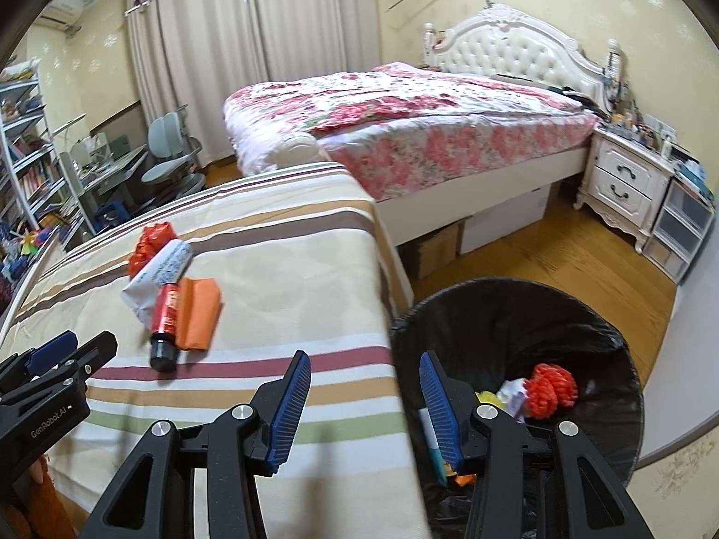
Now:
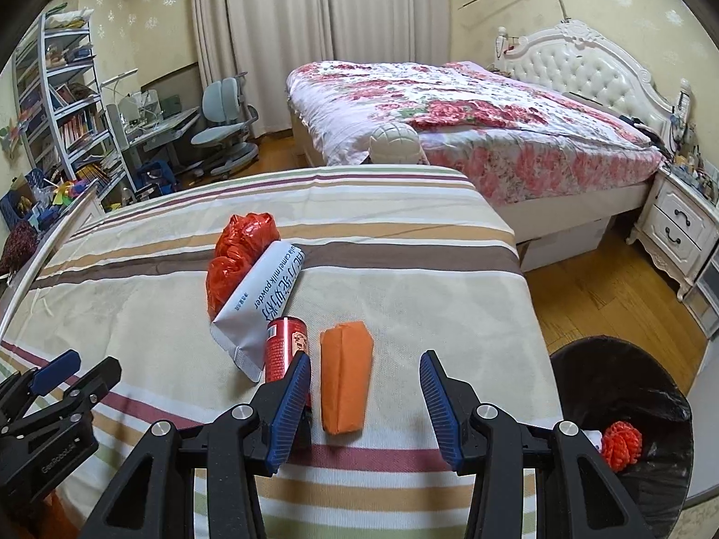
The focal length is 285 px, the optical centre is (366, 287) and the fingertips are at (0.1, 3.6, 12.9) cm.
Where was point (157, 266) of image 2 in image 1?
[105, 279]
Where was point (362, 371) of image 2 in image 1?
[208, 309]
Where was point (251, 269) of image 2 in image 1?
[152, 258]
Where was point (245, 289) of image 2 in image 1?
[145, 270]
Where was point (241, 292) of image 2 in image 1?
[142, 272]
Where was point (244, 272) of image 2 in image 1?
[147, 261]
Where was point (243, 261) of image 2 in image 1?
[147, 254]
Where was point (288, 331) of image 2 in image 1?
[167, 291]
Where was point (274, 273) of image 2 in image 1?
[166, 259]
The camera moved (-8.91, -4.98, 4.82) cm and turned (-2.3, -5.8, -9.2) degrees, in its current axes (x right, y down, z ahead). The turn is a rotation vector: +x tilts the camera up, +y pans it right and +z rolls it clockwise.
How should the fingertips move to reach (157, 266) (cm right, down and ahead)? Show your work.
In image 1: (105, 279)
Lens distortion: too large to triangulate
Estimated depth: about 22.6 cm
Right of the camera: about -20.7 cm
Down from the camera: about -2.2 cm
From the fingertips = (right, down, depth) - fingertips = (-20.7, -2.2, 22.6) - (0.1, 3.6, 12.9) = (-20.8, -5.8, 9.7) cm
Between the fingers? no
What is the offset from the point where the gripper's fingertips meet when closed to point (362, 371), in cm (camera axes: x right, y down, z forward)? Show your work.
In image 1: (208, 309)
Lens distortion: too large to triangulate
Estimated depth: about 13.3 cm
Right of the camera = (x - centre x) * depth / focal length = (362 - 366) * 13.3 / 285 = -0.2 cm
Down from the camera = (y - centre y) * depth / focal length = (371 - 287) * 13.3 / 285 = 3.9 cm
From the fingertips = (right, down, depth) - fingertips = (-0.2, 3.9, 13.3) - (0.1, 3.6, 12.9) = (-0.3, 0.3, 0.4) cm
Between the fingers? yes
